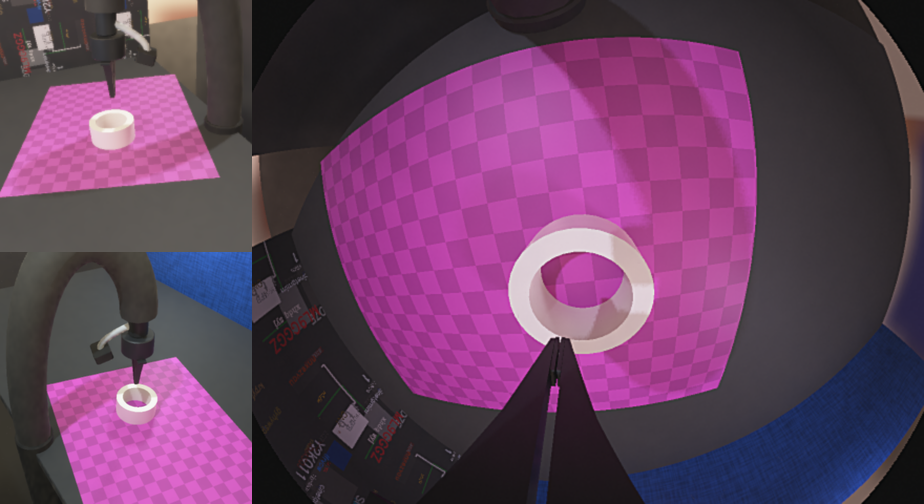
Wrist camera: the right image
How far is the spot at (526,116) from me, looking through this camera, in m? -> The spot at (526,116) sits about 0.162 metres away.
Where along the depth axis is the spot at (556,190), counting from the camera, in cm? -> Somewhere near 18.4 centimetres.
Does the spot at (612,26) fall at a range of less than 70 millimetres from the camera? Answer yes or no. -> No.
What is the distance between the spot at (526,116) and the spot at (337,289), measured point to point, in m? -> Approximately 0.423 metres.
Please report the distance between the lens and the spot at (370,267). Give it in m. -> About 0.209 metres.
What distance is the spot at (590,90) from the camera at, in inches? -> I'd say 6.1 inches.
